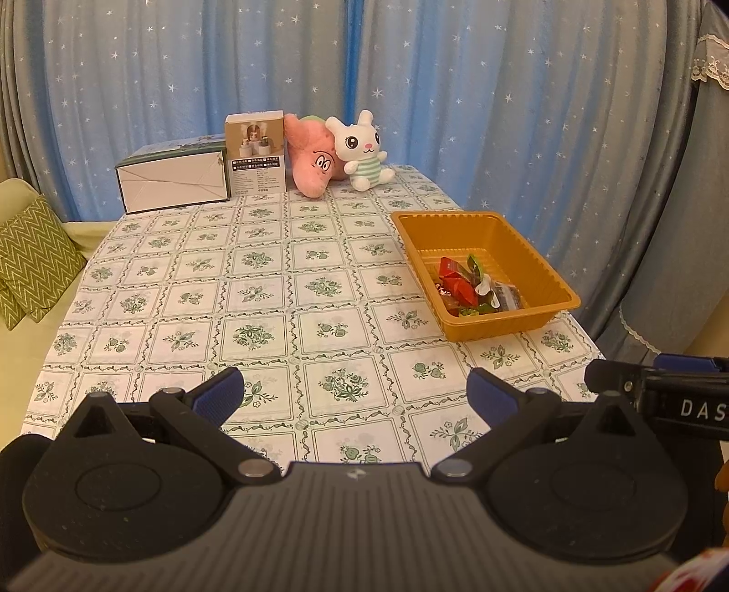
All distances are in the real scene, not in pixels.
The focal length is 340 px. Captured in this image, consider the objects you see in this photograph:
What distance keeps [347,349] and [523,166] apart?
923mm

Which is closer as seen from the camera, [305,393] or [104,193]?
[305,393]

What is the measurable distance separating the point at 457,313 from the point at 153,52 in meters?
1.14

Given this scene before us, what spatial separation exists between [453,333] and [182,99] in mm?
1039

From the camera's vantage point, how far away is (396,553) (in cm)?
4.0

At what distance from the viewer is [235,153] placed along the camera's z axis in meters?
0.69

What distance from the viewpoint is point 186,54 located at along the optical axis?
768mm

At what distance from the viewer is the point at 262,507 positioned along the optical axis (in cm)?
4.8

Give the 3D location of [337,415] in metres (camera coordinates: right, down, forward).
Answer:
(-0.019, 0.132, 0.337)

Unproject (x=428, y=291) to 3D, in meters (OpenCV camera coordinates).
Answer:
(0.087, 0.004, 0.407)

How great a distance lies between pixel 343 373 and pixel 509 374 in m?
0.20

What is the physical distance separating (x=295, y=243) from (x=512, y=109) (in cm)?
79.2

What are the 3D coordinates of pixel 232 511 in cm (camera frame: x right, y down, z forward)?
(-2.1, 3.8, 4.6)

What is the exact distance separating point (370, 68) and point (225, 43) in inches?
18.14

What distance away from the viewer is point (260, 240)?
597 mm

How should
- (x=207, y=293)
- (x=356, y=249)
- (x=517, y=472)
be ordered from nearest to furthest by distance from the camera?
(x=517, y=472)
(x=207, y=293)
(x=356, y=249)

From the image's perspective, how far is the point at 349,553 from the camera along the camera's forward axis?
0.04m

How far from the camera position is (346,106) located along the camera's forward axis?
86.6 centimetres

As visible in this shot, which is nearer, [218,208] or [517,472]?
[517,472]

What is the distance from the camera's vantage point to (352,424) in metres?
0.33

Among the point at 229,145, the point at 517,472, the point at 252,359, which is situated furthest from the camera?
the point at 229,145

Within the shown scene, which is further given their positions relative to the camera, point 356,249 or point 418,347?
point 356,249

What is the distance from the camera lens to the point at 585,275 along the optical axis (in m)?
1.13
